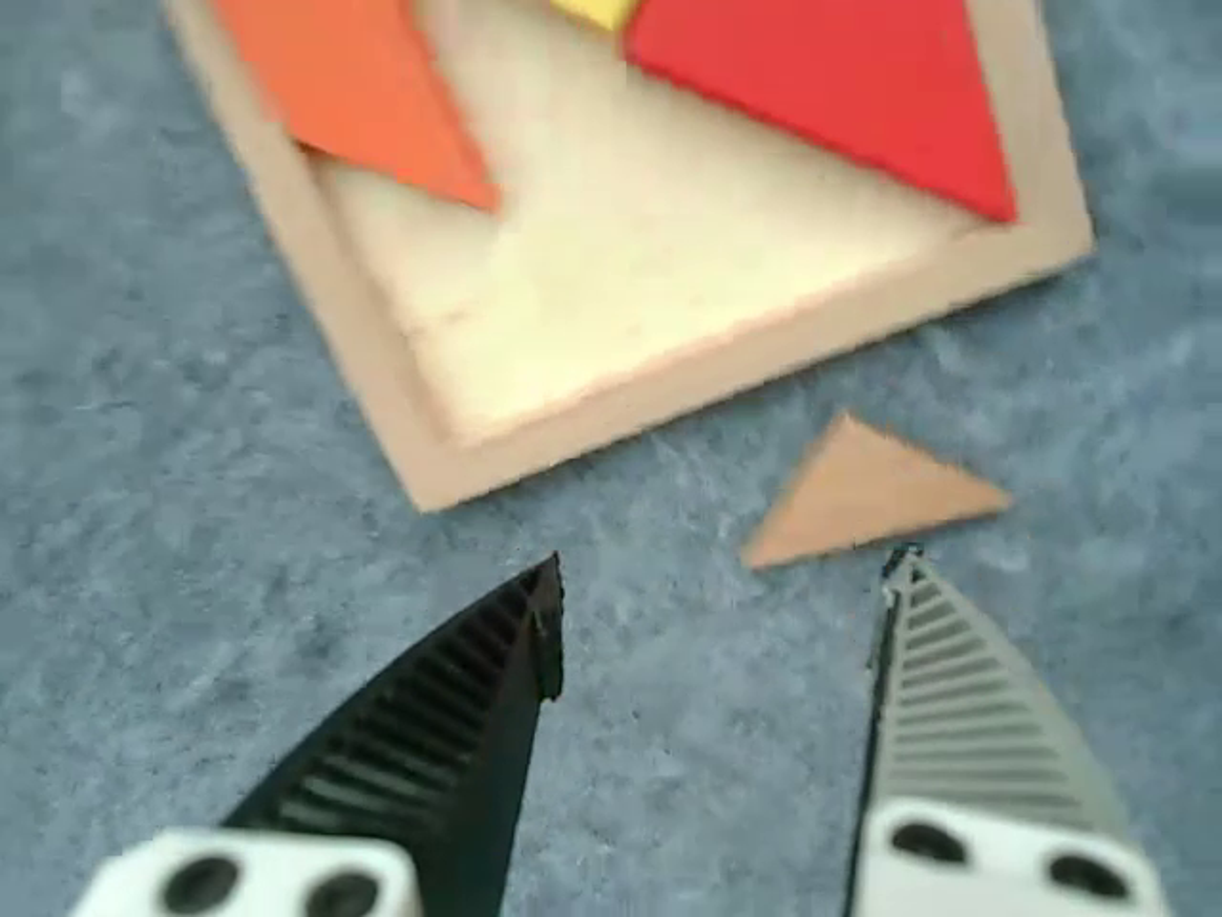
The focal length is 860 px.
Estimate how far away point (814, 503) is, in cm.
15.4
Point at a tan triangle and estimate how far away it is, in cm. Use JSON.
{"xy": [871, 495], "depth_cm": 15.2}
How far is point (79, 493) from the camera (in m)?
0.171
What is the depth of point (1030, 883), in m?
0.070
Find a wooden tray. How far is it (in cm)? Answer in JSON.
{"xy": [361, 363], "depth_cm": 15.0}
